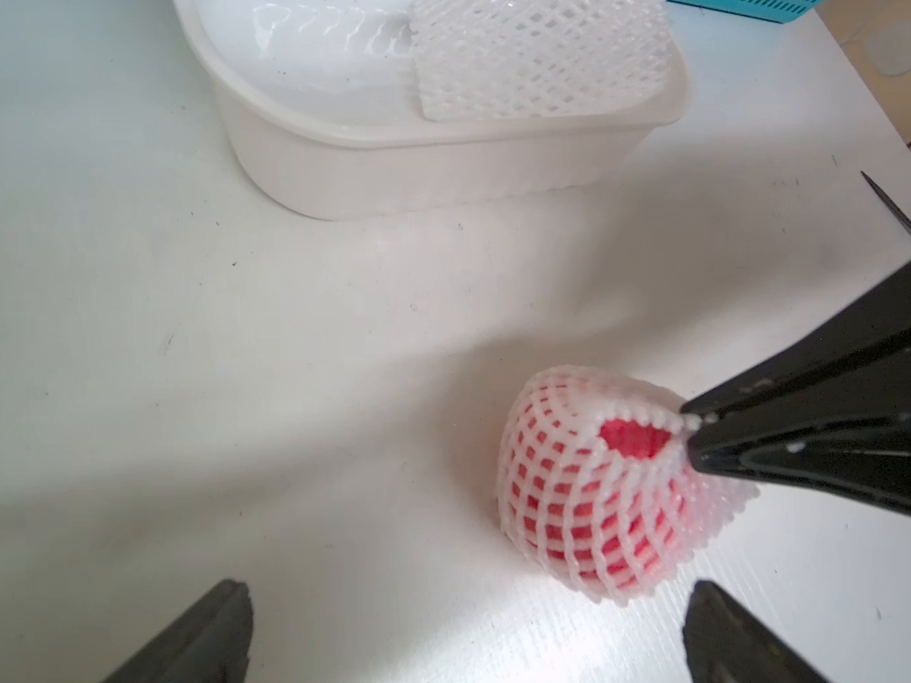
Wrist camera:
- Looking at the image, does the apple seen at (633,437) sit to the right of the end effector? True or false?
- True
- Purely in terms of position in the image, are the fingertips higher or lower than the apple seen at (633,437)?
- Lower
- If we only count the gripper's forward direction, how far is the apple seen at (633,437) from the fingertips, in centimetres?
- Approx. 5.8 cm
